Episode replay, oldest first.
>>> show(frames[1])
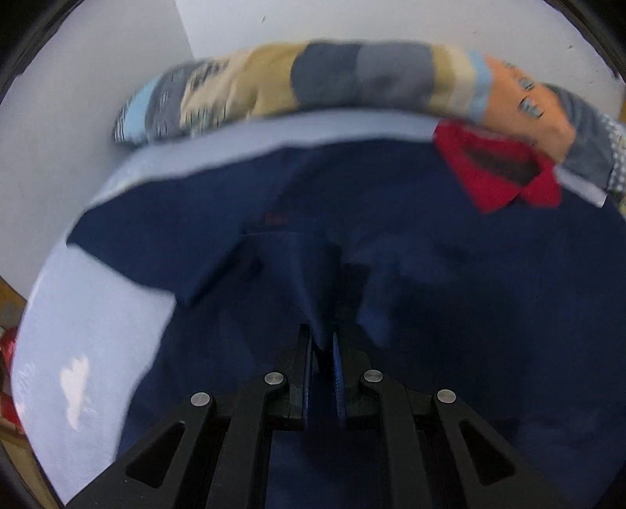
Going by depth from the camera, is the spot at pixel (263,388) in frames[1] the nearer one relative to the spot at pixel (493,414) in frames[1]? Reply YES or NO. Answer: YES
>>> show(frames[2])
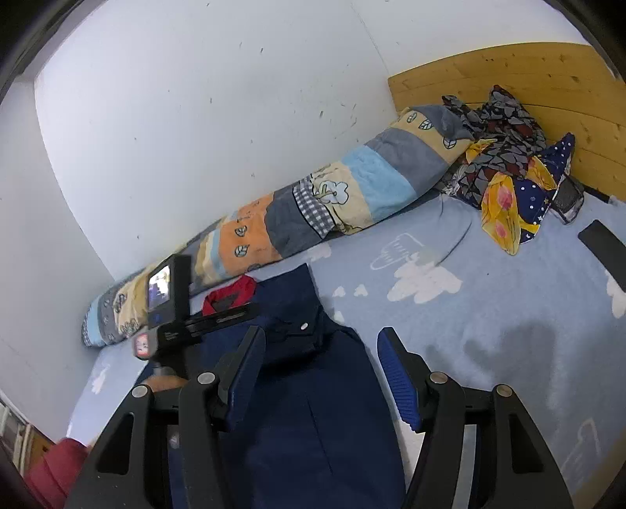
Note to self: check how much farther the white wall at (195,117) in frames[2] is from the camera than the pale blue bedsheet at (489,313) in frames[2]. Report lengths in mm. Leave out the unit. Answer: 597
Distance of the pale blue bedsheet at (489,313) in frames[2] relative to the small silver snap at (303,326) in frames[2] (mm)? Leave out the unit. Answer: 308
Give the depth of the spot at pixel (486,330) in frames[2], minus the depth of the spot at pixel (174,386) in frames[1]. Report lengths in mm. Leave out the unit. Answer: 105
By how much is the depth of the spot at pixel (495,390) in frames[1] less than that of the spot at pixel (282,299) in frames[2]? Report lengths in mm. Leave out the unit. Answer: 402
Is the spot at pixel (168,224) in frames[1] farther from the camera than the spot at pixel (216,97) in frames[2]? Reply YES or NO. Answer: NO
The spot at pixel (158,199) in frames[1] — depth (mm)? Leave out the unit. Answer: 343
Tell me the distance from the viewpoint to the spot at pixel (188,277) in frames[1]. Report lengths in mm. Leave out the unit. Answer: 229
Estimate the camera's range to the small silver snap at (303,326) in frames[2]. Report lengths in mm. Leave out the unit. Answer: 416
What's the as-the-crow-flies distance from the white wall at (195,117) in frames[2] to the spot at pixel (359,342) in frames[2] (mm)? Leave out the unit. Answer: 1173
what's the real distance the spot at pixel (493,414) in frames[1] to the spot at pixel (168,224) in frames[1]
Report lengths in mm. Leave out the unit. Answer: 411
